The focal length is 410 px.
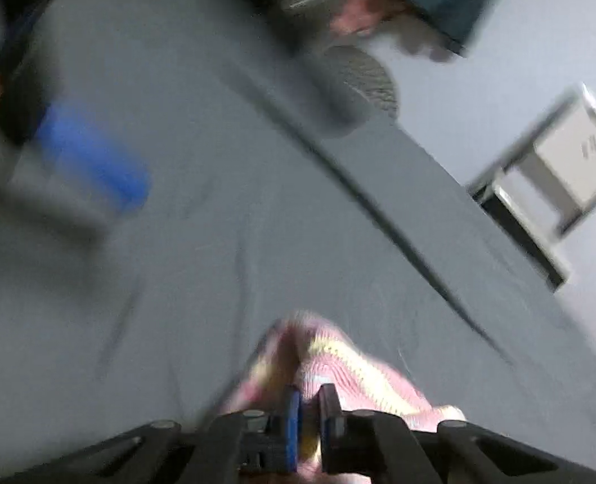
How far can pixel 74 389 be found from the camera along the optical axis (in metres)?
0.146

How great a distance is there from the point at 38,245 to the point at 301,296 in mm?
156

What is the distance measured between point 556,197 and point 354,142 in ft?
4.451

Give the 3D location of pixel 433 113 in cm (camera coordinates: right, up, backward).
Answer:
(54.3, 53.6, -161.1)

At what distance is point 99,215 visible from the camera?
0.214m

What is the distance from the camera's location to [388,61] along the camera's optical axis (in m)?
1.606

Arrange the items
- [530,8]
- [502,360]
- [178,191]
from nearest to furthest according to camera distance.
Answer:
[178,191]
[502,360]
[530,8]

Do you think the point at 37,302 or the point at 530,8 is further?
the point at 530,8

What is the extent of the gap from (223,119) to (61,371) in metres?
0.257

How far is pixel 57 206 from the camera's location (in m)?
0.201

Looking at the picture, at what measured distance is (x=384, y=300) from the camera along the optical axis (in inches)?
11.91

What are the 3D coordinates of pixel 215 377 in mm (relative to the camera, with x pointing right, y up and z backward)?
(-39, -63, -190)

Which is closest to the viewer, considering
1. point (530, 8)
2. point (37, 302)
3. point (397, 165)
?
point (37, 302)

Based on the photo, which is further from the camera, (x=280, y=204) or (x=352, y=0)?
(x=352, y=0)

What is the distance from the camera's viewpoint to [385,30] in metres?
1.558

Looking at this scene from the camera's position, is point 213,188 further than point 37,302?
Yes

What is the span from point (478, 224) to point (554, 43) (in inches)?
51.20

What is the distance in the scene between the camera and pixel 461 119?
1.566 meters

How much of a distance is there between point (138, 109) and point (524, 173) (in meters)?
1.544

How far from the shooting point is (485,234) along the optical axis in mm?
523

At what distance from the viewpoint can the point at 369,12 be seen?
1.309 meters

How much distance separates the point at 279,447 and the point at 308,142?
0.343 meters

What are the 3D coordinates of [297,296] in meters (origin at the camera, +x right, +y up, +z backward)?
(0.000, -0.033, -0.256)
